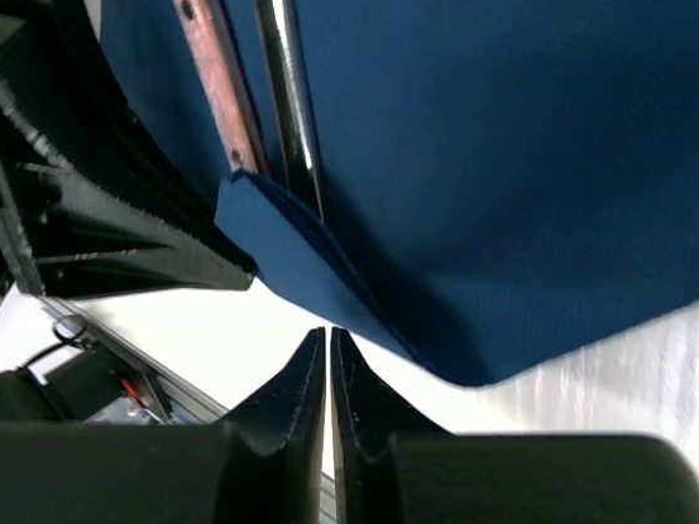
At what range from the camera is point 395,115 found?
13.4 cm

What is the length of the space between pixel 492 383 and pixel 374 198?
0.072 meters

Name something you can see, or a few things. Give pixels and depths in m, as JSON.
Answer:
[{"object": "napkin", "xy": [292, 246], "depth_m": 0.178}]

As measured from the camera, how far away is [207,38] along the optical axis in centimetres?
15.5

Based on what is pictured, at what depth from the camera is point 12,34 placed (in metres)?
0.125

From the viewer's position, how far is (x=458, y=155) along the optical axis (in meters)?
0.127

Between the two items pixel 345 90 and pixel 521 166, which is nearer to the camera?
pixel 521 166

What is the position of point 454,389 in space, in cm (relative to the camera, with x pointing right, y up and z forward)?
(3.9, -4.8, 18.0)

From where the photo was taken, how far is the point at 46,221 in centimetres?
16.4

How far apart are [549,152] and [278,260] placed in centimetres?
10.9

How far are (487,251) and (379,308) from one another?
5.1cm

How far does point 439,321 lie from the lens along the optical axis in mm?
161

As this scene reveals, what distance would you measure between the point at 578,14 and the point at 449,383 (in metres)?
0.120

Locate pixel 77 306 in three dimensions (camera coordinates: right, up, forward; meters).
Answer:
(-0.308, -0.050, 0.519)

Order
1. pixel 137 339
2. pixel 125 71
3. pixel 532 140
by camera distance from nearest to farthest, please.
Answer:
pixel 532 140
pixel 125 71
pixel 137 339

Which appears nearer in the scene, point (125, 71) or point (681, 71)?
point (681, 71)

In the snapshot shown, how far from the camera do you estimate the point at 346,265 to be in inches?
6.82

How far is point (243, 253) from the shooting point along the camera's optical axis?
19.5 cm
